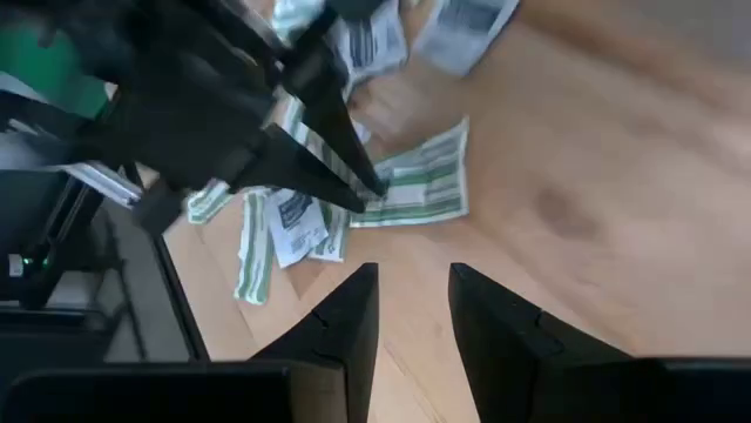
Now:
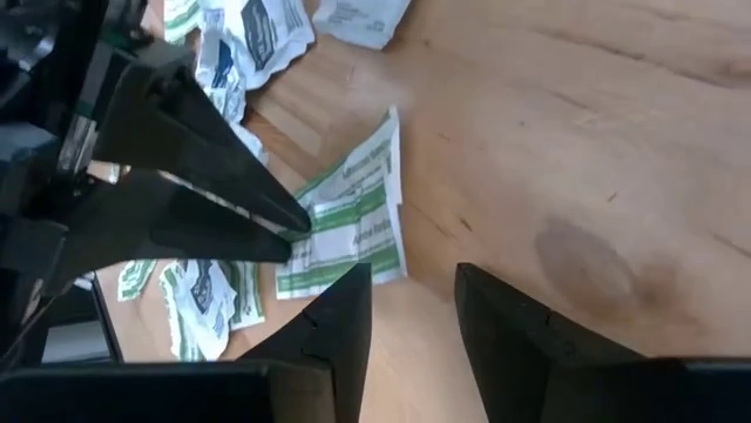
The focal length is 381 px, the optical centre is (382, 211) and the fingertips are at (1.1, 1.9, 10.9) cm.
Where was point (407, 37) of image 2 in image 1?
[479, 71]
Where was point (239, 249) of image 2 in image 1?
[334, 191]
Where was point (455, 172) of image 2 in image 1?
[498, 160]
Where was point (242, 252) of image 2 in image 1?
[335, 194]
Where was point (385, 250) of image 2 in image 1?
[447, 200]
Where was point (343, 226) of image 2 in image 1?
[416, 183]
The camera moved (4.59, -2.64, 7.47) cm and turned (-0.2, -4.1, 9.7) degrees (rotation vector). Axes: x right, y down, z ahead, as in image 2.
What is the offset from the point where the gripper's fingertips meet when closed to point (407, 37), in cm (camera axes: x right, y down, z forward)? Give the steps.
Same point in image 1: (479, 71)
Lens distortion: small
Corrected for the turn = (479, 71) rotated by (0.2, 4.1, -9.7) degrees = (483, 50)
Parallax in x = 483 - 407 = 76 px
Pixels from centre = 483 - 382 = 101 px
Depth = (focal length * move right - pixels from centre * move ahead) / parallax = (381 * 4.59 - 101 * 7.47) / 76 = (1748.79 - 754.47) / 76 = 994.32 / 76 = 13.1 cm
Right of the camera = (x - centre x) * depth / focal length = (407 - 382) * 13.1 / 381 = 0.9 cm
Down from the camera = (y - centre y) * depth / focal length = (37 - 211) * 13.1 / 381 = -6.0 cm
From the fingertips = (right, down, depth) - fingertips = (0.9, -6.0, 13.1) - (1.1, 1.9, 10.9) = (-0.2, -7.9, 2.2) cm
Between the fingers? no
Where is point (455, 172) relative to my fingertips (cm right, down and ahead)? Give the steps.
Same point in image 1: (498, 160)
Lens distortion: small
Corrected for the turn = (498, 160) rotated by (0.2, 4.1, -9.7) degrees = (518, 136)
Parallax in x = 518 - 455 = 63 px
Pixels from centre = 518 - 382 = 136 px
Depth = (focal length * move right - pixels from centre * move ahead) / parallax = (381 * 4.59 - 136 * 7.47) / 63 = (1748.79 - 1015.92) / 63 = 732.87 / 63 = 11.6 cm
Right of the camera = (x - centre x) * depth / focal length = (455 - 382) * 11.6 / 381 = 2.2 cm
Down from the camera = (y - centre y) * depth / focal length = (172 - 211) * 11.6 / 381 = -1.2 cm
From the fingertips = (right, down, depth) - fingertips = (2.2, -1.2, 11.6) - (1.1, 1.9, 10.9) = (1.1, -3.1, 0.7) cm
Between the fingers? no
